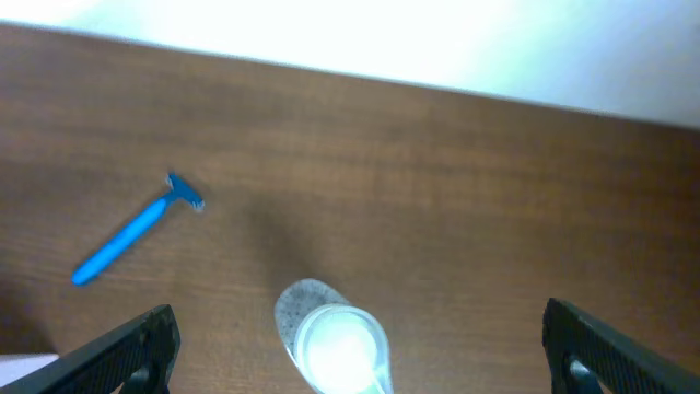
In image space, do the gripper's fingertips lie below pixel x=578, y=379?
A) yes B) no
B
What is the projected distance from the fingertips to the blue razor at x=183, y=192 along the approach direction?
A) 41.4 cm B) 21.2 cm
B
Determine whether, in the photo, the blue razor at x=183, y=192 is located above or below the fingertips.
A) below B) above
B
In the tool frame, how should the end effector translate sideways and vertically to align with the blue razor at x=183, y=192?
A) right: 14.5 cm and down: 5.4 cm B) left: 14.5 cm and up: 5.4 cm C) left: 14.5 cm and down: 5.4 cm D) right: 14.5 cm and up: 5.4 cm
C
